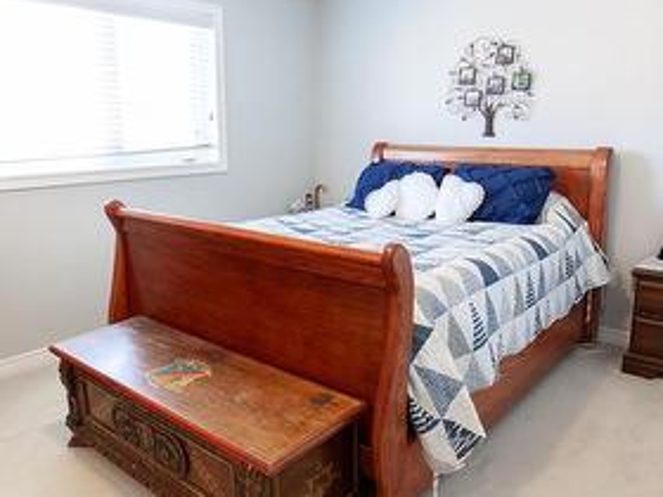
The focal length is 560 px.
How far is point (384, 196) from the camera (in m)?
3.520
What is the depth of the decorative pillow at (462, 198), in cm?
323.2
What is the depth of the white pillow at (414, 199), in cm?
341.2
